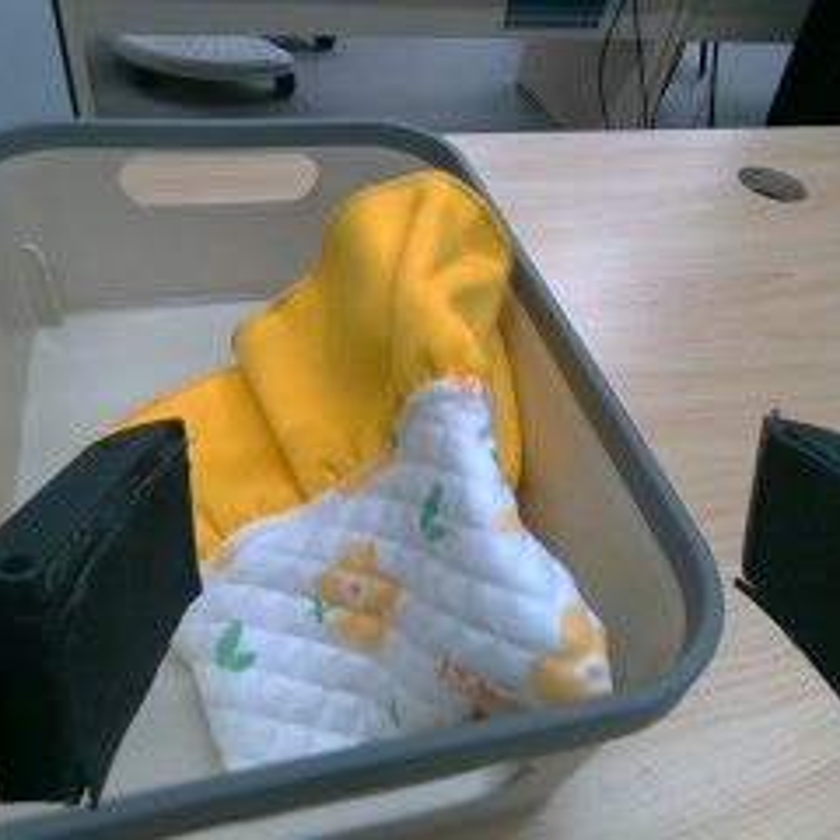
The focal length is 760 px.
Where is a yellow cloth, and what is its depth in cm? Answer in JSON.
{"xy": [383, 323], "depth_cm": 22.6}
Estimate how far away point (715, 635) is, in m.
0.166
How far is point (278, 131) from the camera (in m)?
0.316
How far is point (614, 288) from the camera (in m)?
0.418
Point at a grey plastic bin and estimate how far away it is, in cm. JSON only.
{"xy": [85, 285], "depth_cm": 34.0}
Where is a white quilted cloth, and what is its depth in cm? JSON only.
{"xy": [390, 617], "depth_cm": 21.1}
